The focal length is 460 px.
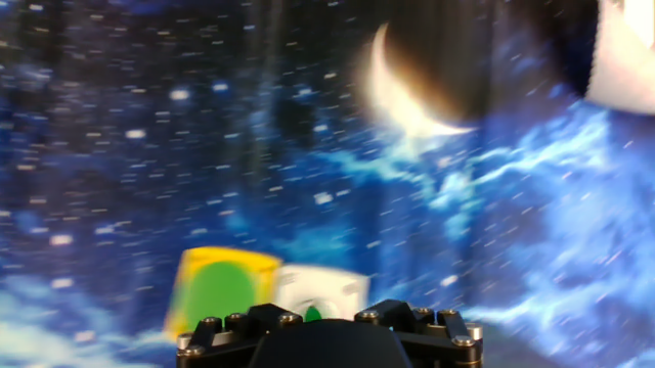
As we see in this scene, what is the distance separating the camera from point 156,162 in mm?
434

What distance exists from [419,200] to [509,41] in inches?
7.50

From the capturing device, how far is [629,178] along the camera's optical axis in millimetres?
471

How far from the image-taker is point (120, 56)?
44.2cm

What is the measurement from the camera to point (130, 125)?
0.436 meters

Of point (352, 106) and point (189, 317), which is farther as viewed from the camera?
point (352, 106)

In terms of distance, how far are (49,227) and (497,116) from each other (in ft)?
1.440

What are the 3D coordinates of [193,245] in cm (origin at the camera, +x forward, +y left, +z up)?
(42.9, 12.7, -5.1)

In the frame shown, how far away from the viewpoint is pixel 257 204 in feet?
1.436

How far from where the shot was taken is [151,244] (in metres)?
0.426

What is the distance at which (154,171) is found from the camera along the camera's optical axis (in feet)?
1.421

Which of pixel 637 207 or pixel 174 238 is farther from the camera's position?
pixel 637 207

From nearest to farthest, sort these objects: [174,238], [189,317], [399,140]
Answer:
[189,317]
[174,238]
[399,140]

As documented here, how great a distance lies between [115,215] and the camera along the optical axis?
0.426 m

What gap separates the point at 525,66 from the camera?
47.3 cm

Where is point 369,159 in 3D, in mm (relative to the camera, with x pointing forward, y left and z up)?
(451, -38, 30)

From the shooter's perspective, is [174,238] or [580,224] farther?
[580,224]

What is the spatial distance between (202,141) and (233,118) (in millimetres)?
37

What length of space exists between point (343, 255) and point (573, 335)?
0.237 metres

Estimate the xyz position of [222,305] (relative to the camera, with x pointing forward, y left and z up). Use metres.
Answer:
(0.342, 0.080, -0.084)

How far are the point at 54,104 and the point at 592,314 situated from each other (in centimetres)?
55.1

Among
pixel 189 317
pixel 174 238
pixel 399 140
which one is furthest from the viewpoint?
pixel 399 140

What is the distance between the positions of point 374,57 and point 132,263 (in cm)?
30.2
